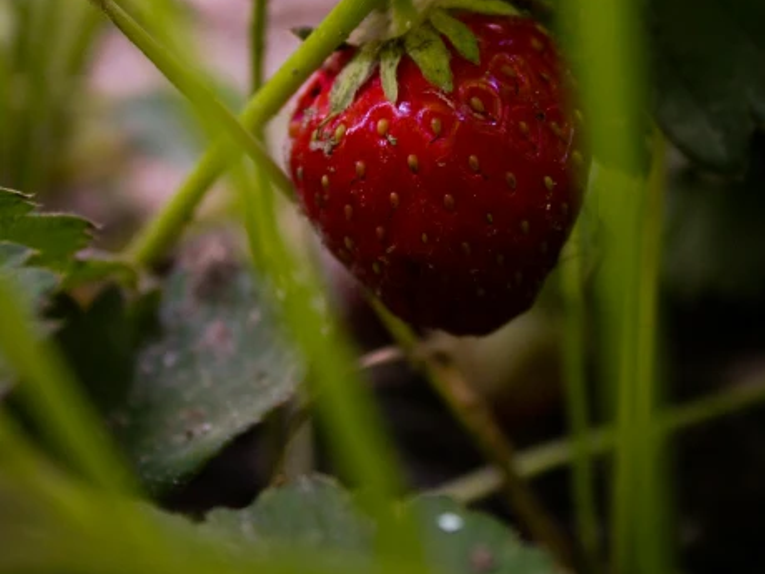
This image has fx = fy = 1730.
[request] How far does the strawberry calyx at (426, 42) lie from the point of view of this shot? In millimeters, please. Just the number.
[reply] 168
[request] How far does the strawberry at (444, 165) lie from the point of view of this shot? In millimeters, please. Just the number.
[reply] 163
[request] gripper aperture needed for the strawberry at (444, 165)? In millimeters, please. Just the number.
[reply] 28
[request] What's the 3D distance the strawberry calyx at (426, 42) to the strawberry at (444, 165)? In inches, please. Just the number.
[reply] 0.5
